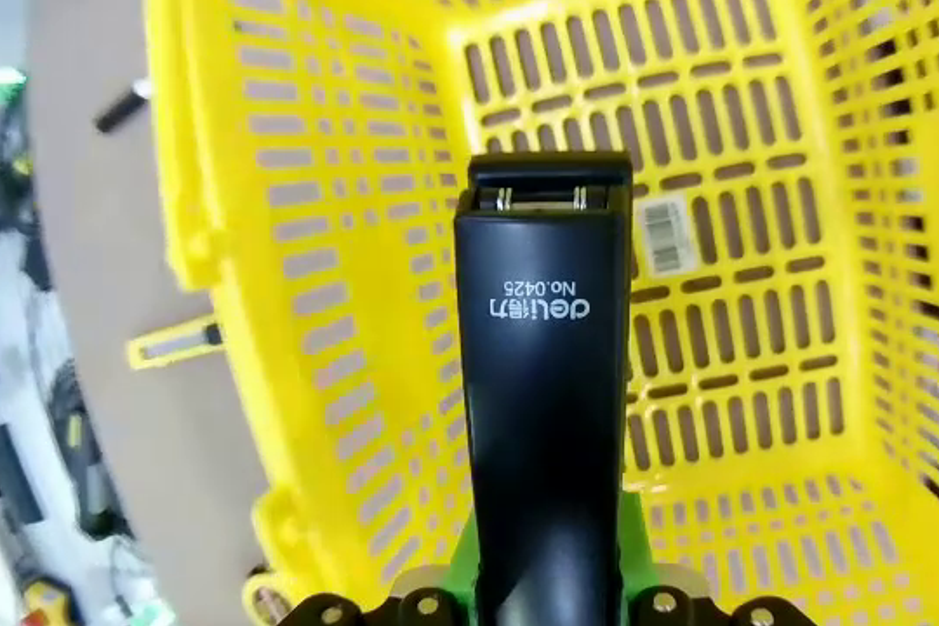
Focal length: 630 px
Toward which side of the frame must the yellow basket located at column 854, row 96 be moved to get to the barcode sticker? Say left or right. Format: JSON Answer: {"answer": "left"}
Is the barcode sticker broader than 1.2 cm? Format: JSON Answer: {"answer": true}
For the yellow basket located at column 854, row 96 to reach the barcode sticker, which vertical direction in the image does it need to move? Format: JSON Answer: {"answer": "down"}
